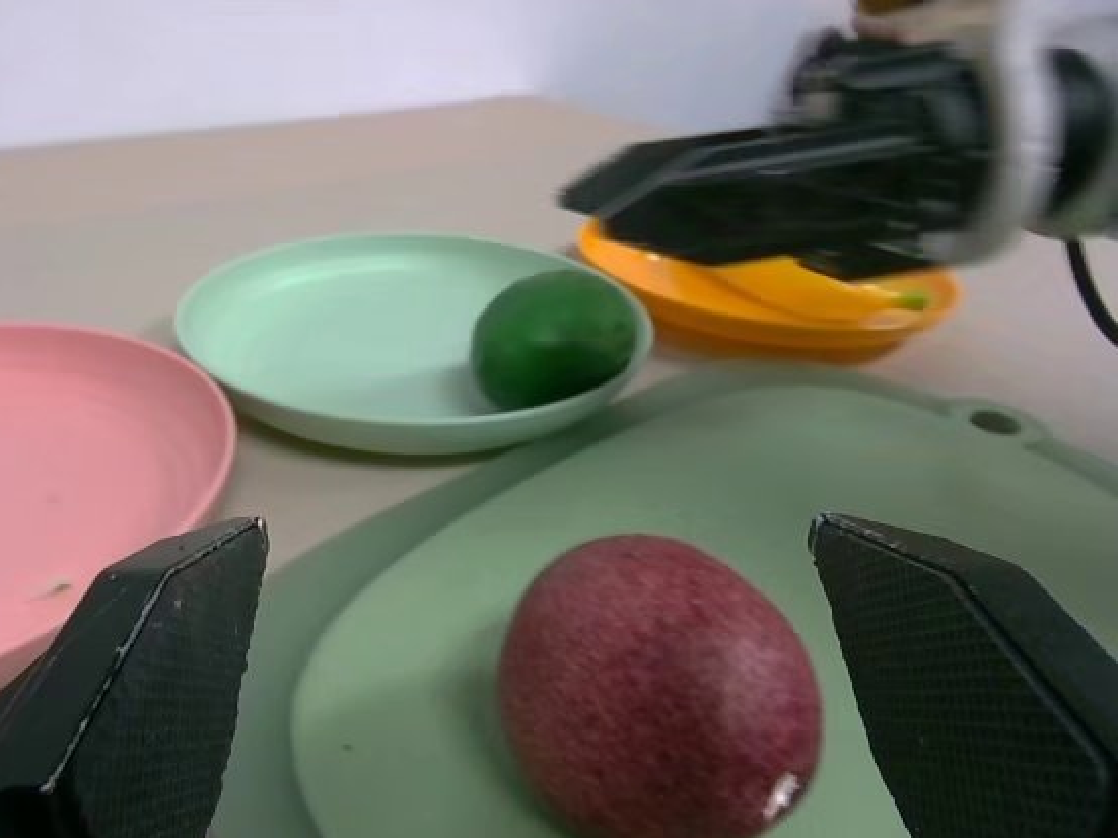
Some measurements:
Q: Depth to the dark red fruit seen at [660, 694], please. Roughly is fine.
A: Somewhere near 13 centimeters.
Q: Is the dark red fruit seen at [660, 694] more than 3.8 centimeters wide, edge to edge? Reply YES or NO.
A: YES.
